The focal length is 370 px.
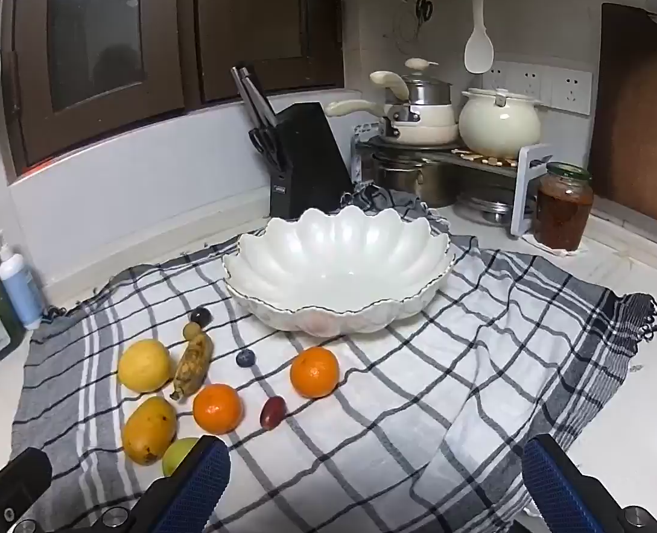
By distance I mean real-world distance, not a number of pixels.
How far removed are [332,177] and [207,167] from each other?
25.0 centimetres

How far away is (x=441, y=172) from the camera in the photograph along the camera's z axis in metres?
0.727

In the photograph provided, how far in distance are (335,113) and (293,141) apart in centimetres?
9.2

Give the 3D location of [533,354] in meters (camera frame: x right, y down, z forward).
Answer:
(0.218, 0.088, 0.346)

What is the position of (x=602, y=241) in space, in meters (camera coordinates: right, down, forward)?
(0.532, -0.073, 0.591)

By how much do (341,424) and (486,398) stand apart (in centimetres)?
13.5

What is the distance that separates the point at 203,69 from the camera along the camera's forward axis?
2.207 ft

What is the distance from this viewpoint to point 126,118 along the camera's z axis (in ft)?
1.946

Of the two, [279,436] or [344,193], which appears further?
[344,193]

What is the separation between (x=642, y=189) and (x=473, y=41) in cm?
41.9

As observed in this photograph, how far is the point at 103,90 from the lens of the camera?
553mm

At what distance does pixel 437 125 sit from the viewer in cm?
69.4

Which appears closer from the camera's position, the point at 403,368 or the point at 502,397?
the point at 502,397

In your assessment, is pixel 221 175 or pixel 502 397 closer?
pixel 502 397

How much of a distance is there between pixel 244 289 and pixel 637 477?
0.467m

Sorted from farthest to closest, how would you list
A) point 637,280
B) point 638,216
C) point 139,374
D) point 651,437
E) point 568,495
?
point 638,216 > point 637,280 > point 139,374 > point 651,437 > point 568,495

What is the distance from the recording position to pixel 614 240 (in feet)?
1.864

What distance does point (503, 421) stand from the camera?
277 mm

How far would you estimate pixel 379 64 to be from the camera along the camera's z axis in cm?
81.2

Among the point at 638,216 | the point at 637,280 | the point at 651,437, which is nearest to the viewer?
the point at 651,437

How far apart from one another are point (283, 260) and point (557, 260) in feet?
1.444

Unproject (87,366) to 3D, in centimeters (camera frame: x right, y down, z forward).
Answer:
(-32.4, 11.5, 40.6)

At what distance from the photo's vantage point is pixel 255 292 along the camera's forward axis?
1.543ft
